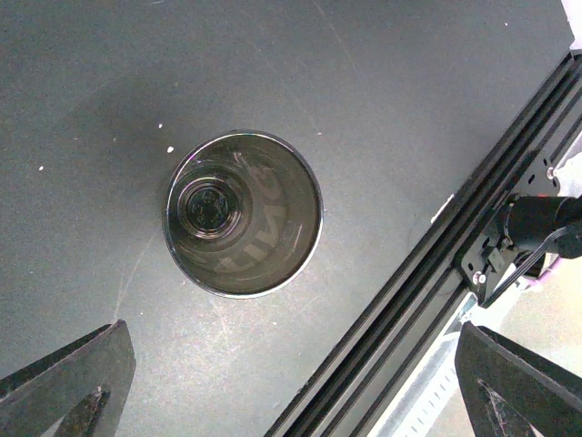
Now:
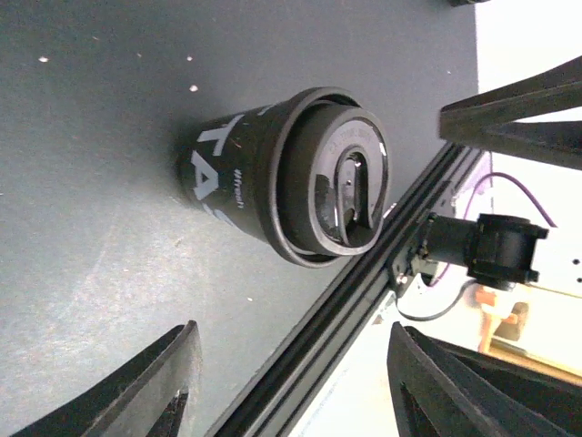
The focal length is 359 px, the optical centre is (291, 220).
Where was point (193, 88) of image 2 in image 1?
[169, 150]
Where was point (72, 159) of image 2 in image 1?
[78, 236]
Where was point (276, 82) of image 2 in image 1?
[257, 116]
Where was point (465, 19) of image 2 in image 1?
out of view
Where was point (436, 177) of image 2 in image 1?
[521, 148]
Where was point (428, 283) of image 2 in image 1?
[537, 275]
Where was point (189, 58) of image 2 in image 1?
[160, 125]
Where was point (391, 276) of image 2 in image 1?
[464, 276]
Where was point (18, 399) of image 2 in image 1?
hidden
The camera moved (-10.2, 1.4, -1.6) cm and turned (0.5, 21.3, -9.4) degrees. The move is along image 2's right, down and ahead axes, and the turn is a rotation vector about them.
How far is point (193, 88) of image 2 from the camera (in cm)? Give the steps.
In image 1: (169, 150)
Lens distortion: small
With the camera's turn undone = (169, 150) rotated by (-0.5, -21.3, 9.4) degrees = (8, 102)
Parallax in x = 8 - 193 = -185 px
Pixels from centre = 8 - 291 = -283 px
Depth = (focal length × move right - pixels from centre × move ahead) / parallax = (359 × (-10.2) - (-283) × (-1.6)) / (-185) = (-3661.8 - 452.8) / (-185) = -4114.6 / (-185) = 22.2 cm
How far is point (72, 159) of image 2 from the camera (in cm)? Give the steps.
In image 1: (78, 236)
Lens distortion: small
With the camera's turn undone = (78, 236) rotated by (-0.5, -21.3, 9.4) degrees = (-167, 183)
Parallax in x = -167 - 72 = -239 px
Pixels from centre = -167 - 291 = -458 px
Depth = (focal length × move right - pixels from centre × move ahead) / parallax = (359 × (-10.2) - (-458) × (-1.6)) / (-239) = (-3661.8 - 732.8) / (-239) = -4394.6 / (-239) = 18.4 cm
